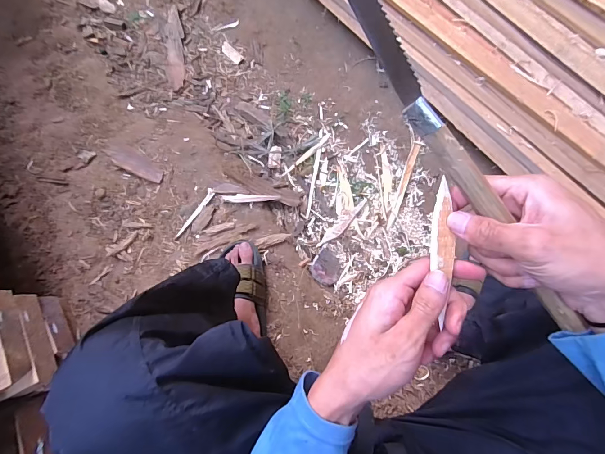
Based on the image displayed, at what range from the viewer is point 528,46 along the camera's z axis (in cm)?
56.6

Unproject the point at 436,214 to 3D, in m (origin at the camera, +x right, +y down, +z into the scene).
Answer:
(0.107, -0.010, 0.277)

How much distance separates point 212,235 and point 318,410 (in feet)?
1.858

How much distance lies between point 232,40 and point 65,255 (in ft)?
2.366

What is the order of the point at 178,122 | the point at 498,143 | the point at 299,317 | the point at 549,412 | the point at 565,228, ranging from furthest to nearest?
the point at 178,122, the point at 299,317, the point at 498,143, the point at 549,412, the point at 565,228

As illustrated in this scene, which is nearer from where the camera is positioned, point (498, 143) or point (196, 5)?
point (498, 143)

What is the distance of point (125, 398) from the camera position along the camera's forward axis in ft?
0.838

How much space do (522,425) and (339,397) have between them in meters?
0.256

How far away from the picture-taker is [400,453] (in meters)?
0.400

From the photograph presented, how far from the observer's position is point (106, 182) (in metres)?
0.856

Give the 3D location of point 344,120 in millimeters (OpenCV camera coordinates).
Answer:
(106, -271, 890)

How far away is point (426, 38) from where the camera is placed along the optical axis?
665 millimetres

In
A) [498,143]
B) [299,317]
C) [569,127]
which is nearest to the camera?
[569,127]

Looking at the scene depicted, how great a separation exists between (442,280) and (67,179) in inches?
36.04

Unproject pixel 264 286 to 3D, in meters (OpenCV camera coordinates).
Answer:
(-0.080, 0.125, 0.732)

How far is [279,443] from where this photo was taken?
0.948 feet

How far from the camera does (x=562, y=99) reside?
1.858ft

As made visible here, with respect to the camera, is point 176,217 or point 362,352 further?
point 176,217

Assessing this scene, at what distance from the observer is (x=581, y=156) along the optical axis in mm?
549

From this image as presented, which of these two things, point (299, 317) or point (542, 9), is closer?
point (542, 9)

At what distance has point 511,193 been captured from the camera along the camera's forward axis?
0.264 metres

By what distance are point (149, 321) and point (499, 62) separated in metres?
0.664

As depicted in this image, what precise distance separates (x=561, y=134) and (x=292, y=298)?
0.566 metres
